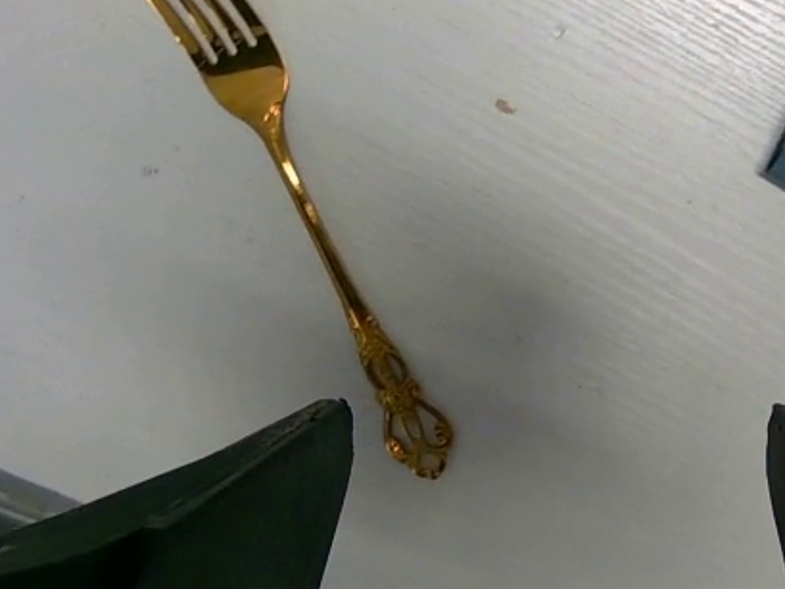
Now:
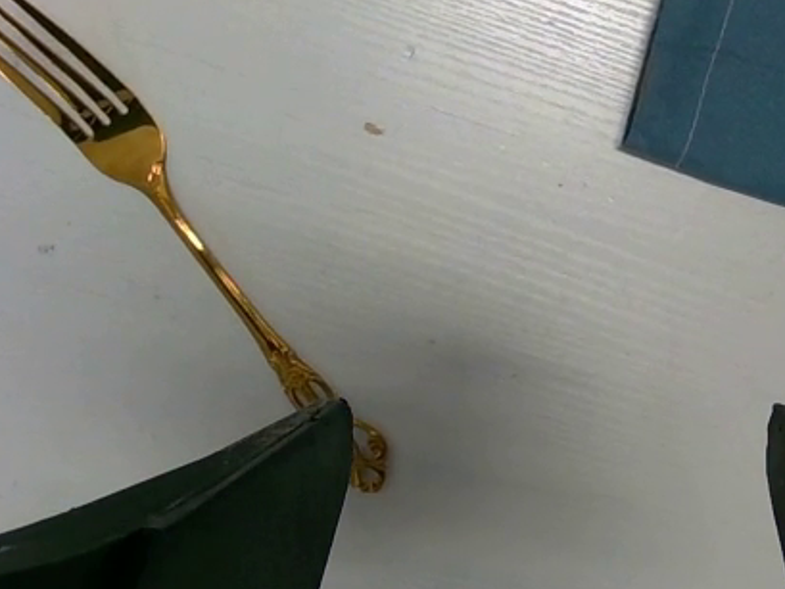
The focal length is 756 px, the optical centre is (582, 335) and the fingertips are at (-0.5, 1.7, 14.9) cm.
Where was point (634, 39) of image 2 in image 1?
out of view
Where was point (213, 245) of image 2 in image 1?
[317, 197]
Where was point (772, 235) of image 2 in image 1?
out of view
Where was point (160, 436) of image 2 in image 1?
[229, 382]
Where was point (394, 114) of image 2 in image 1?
[529, 94]
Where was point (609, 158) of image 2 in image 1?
[747, 182]
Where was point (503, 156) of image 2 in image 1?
[635, 160]
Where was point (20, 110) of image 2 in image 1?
[149, 25]
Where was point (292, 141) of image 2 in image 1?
[418, 104]
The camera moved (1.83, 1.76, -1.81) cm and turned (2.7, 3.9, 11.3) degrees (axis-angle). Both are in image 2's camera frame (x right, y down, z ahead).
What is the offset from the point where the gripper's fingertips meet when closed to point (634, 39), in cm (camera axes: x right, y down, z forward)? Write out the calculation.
Match in image 1: out of view, so can't triangulate
Estimated depth ≈ 26.9 cm
Right of the camera = (x − centre x) × depth / focal length = (634 − 582) × 26.9 / 756 = 1.9 cm
Down from the camera = (y − centre y) × depth / focal length = (39 − 335) × 26.9 / 756 = -10.5 cm
Offset = (right, down, depth) − fingertips = (1.9, -10.5, 26.9) − (-0.5, 1.7, 14.9) = (2.4, -12.2, 12.0) cm
Between the fingers? no
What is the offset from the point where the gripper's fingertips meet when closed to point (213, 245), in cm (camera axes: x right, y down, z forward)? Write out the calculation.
Match in image 1: (317, 197)
Lens distortion: small
Corrected for the turn = (317, 197) rotated by (-2.7, -3.9, -11.3) degrees = (241, 291)
Parallax in y = 291 − 245 = 46 px
Pixels from centre = 291 − 335 = -44 px
Depth = (focal length × move down − pixels from centre × move ahead) / parallax = (756 × 1.76 − (-44) × (-1.81)) / 46 = (1330.56 − 79.64) / 46 = 1250.92 / 46 = 27.2 cm
Right of the camera = (x − centre x) × depth / focal length = (213 − 582) × 27.2 / 756 = -13.3 cm
Down from the camera = (y − centre y) × depth / focal length = (245 − 335) × 27.2 / 756 = -3.2 cm
Offset = (right, down, depth) − fingertips = (-13.3, -3.2, 27.2) − (-0.5, 1.7, 14.9) = (-12.8, -4.9, 12.3) cm
Between the fingers? no
